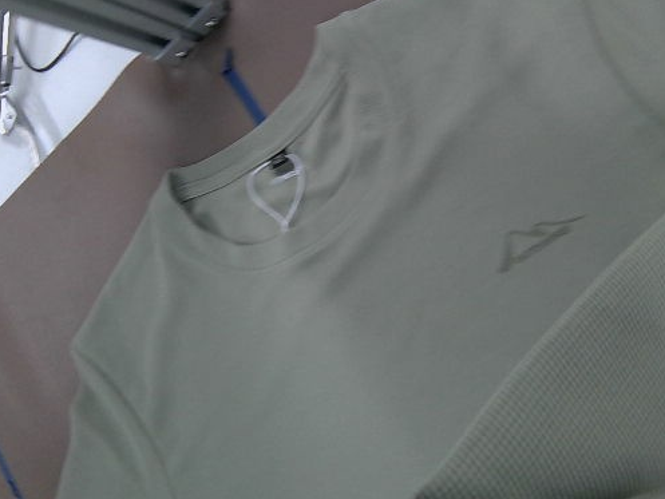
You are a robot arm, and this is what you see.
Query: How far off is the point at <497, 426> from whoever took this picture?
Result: about 174 millimeters
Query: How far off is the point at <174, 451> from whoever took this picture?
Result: about 488 millimeters
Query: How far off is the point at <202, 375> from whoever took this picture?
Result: about 472 millimeters
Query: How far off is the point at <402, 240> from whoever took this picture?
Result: about 393 millimeters
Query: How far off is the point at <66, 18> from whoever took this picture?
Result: about 360 millimeters
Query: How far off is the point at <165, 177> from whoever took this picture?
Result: about 470 millimeters
